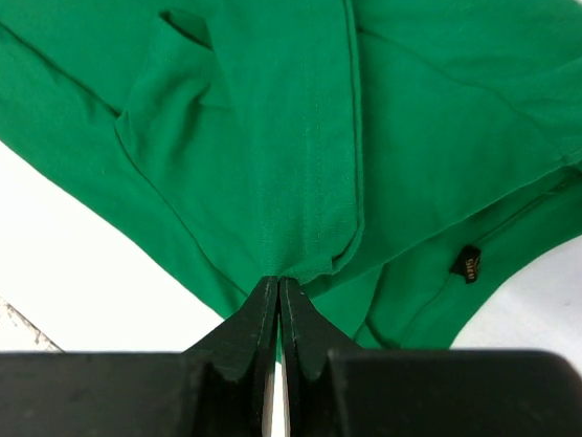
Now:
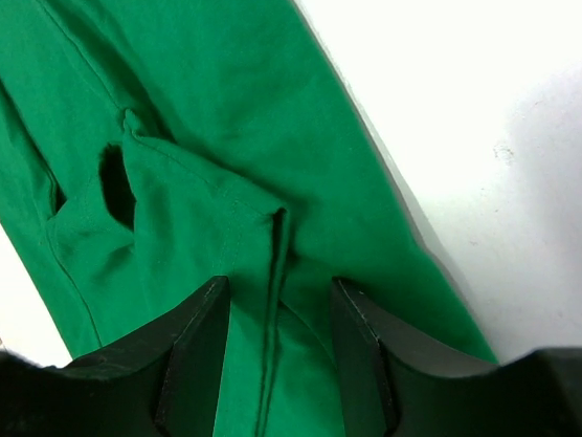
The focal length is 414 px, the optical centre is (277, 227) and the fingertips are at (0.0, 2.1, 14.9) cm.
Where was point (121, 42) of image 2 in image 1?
out of view
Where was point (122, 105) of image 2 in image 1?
out of view
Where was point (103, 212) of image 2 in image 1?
[179, 40]
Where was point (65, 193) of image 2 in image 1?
[119, 105]
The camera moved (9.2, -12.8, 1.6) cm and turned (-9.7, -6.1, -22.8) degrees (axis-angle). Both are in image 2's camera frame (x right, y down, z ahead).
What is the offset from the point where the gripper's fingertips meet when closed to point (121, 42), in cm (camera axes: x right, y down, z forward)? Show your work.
In image 1: out of view, so can't triangulate
Estimated depth ≈ 17.0 cm
Right of the camera = (x - centre x) * depth / focal length = (121 - 277) * 17.0 / 414 = -6.4 cm
Down from the camera = (y - centre y) * depth / focal length = (42 - 227) * 17.0 / 414 = -7.6 cm
Offset = (right, down, depth) - fingertips = (-6.4, -7.6, 17.0) - (0.0, 2.1, 14.9) = (-6.4, -9.7, 2.1) cm
Would the fingertips close on that exact spot? no
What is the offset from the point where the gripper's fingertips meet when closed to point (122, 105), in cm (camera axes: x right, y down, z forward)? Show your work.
In image 1: out of view, so can't triangulate
Estimated depth ≈ 16.9 cm
Right of the camera = (x - centre x) * depth / focal length = (122 - 277) * 16.9 / 414 = -6.3 cm
Down from the camera = (y - centre y) * depth / focal length = (105 - 227) * 16.9 / 414 = -5.0 cm
Offset = (right, down, depth) - fingertips = (-6.3, -5.0, 16.9) - (0.0, 2.1, 14.9) = (-6.3, -7.1, 2.0) cm
Would the fingertips close on that exact spot? no
